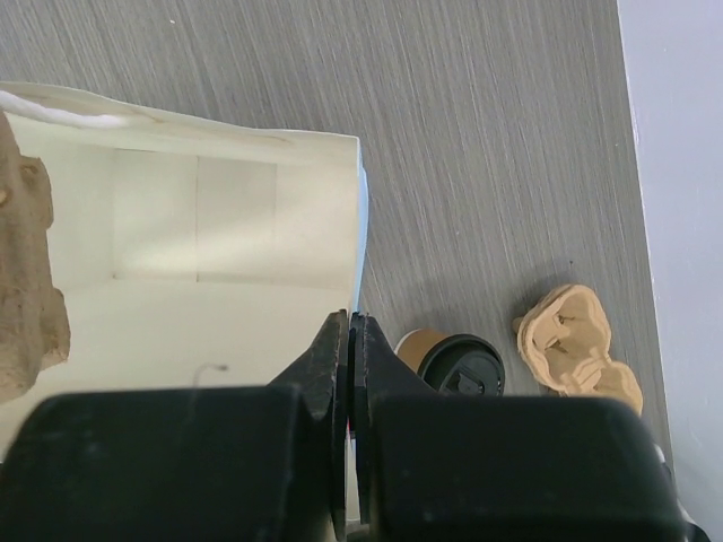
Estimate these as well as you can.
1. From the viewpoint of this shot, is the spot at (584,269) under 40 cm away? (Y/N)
N
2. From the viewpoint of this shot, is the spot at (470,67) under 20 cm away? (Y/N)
N
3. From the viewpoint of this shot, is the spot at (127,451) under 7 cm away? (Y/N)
Y
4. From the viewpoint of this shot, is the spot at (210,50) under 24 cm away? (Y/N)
N
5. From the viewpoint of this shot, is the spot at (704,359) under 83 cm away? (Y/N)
Y
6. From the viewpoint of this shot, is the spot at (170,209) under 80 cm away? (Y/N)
Y
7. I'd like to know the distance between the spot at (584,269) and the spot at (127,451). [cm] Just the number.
58.8
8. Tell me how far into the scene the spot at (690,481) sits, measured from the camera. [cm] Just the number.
63.4
